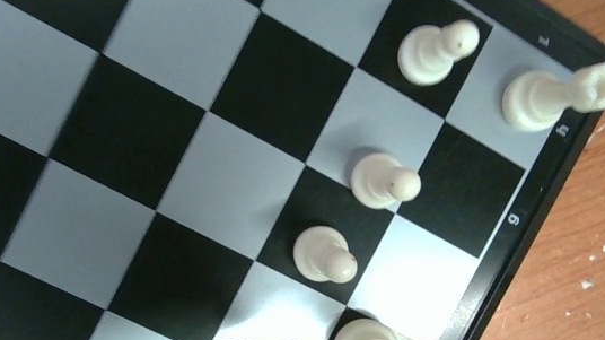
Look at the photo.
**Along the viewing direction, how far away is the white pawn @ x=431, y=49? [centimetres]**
11.9 centimetres

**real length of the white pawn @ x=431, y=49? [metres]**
0.023 metres

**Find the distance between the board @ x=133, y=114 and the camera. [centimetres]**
12.1 centimetres

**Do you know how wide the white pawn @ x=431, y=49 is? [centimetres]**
1.4 centimetres

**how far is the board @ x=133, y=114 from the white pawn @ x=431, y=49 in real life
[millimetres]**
83 millimetres

